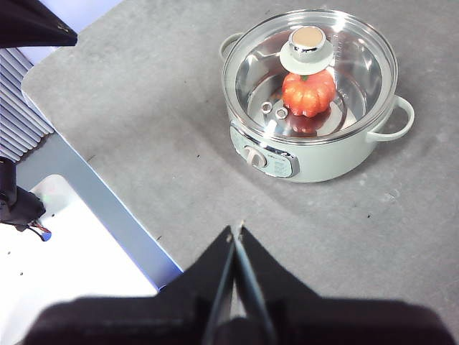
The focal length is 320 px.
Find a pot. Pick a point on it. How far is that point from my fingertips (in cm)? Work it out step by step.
Where the fingertips would meet: at (234, 233), depth ≈ 13.4 cm
Pot: at (315, 155), depth ≈ 42.6 cm
Ahead = object depth - fingertip depth = 42.6 - 13.4 = 29.2 cm
Right of the fingertips ≈ 10.6 cm
Down from the fingertips ≈ -4.7 cm
Total distance = sqrt(ahead^2 + right^2 + down^2) = sqrt(29.2^2 + 10.6^2 + (-4.7)^2) = 31.4 cm
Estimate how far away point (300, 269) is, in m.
0.470
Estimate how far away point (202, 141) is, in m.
0.596
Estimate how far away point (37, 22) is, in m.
0.278
